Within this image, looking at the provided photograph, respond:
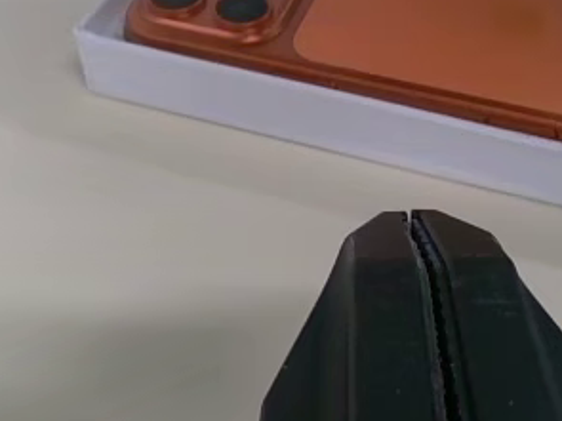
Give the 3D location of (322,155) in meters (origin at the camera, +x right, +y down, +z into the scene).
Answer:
(0.012, -0.015, 0.203)

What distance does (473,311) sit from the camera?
0.069 m

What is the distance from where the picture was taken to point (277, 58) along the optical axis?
189 millimetres

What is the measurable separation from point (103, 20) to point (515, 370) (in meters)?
0.175

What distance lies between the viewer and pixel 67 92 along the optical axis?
21.9cm

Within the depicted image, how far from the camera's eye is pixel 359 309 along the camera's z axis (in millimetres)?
70

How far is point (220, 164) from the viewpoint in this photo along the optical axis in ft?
0.660

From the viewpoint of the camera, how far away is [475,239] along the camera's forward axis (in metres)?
0.081

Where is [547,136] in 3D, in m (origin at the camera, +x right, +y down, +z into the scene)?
(0.064, -0.018, 0.177)

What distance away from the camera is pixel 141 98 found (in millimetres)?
211

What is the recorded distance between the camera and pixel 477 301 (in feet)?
0.231

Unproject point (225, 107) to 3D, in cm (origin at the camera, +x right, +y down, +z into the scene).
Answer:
(-1.4, -2.7, 20.0)

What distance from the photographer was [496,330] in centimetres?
6.7
